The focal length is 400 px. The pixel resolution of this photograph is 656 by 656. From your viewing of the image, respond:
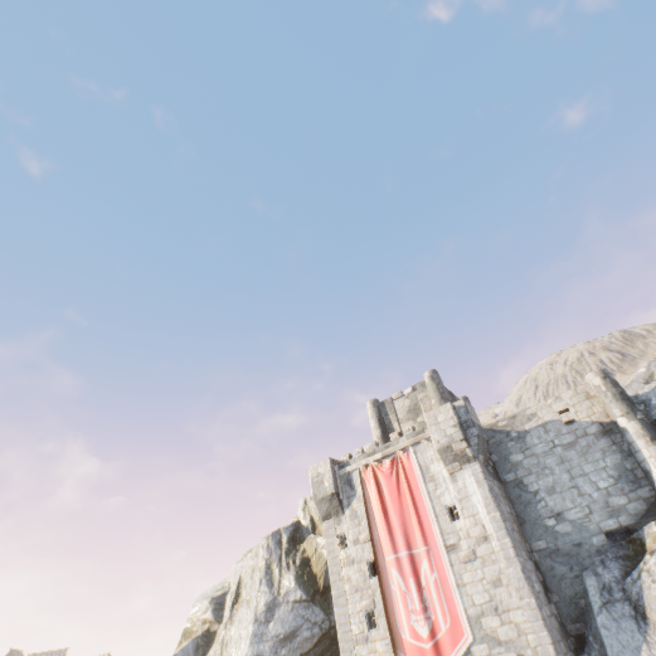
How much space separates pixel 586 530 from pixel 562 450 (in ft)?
11.1

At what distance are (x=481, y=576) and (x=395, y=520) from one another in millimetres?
4175

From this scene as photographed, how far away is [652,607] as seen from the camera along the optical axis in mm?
14146

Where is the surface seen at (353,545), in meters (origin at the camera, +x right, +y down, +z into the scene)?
(1.24, 10.83, 20.13)

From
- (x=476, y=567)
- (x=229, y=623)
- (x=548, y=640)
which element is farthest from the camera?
(x=229, y=623)

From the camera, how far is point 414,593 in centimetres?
1729

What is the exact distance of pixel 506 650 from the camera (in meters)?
14.9

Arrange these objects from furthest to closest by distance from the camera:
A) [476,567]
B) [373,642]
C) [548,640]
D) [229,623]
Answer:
1. [229,623]
2. [373,642]
3. [476,567]
4. [548,640]

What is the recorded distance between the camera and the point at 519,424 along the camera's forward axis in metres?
20.7

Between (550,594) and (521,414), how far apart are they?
7716mm

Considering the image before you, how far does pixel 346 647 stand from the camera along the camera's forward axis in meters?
18.2

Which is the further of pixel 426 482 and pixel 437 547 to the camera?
pixel 426 482

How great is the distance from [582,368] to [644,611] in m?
74.8

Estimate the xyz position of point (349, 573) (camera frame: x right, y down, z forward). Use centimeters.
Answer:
(103, 1189, 1965)

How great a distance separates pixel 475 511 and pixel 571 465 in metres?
5.24

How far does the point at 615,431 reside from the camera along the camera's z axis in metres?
18.2

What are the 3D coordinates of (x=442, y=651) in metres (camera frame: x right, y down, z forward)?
(4.47, 12.68, 15.97)

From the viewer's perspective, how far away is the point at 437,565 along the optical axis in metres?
17.4

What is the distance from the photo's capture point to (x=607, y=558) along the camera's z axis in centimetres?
1650

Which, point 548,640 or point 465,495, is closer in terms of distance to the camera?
point 548,640

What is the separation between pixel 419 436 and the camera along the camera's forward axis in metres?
20.4

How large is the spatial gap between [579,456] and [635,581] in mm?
4980

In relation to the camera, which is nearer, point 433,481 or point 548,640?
point 548,640
